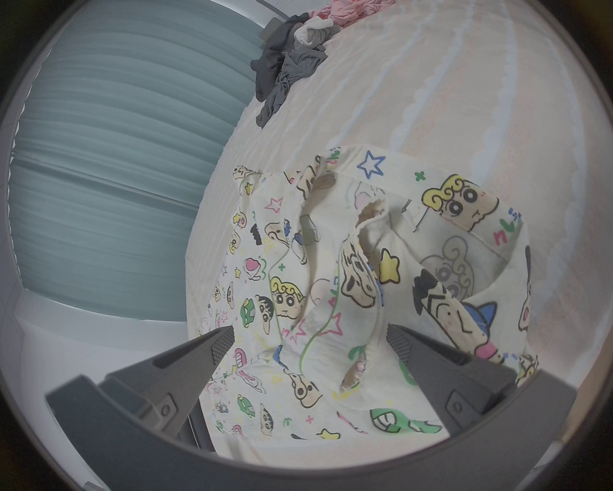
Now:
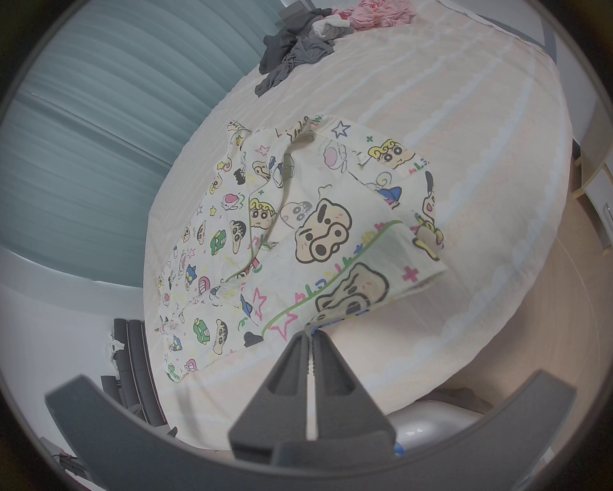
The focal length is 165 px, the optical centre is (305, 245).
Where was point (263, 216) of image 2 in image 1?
[290, 302]
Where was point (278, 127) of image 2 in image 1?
[288, 167]
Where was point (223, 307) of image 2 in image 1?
[264, 394]
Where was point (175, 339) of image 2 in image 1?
[221, 402]
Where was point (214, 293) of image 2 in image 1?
[252, 373]
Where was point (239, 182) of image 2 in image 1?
[258, 242]
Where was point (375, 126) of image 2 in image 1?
[420, 150]
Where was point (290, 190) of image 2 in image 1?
[318, 261]
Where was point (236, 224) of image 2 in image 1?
[261, 301]
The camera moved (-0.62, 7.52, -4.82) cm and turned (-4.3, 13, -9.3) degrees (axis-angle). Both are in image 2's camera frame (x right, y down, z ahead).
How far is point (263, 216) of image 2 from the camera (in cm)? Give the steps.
Match in image 1: (290, 302)
Lens distortion: small
With the camera's turn undone = (290, 302) rotated by (4.3, -13, 9.3) degrees = (243, 285)
Shift in y = 285 - 216 = 69 px
Pixels from centre = 285 - 245 = 40 px
Depth = (focal length · move down - pixels from centre · move ahead) / shift = (165 · 7.52 - 40 · (-4.82)) / 69 = (1240.8 - (-192.8)) / 69 = 1433.6 / 69 = 20.8 cm
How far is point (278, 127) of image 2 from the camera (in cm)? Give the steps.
Match in image 1: (288, 167)
Lens distortion: too large to triangulate
Depth by eye ≈ 27.5 cm
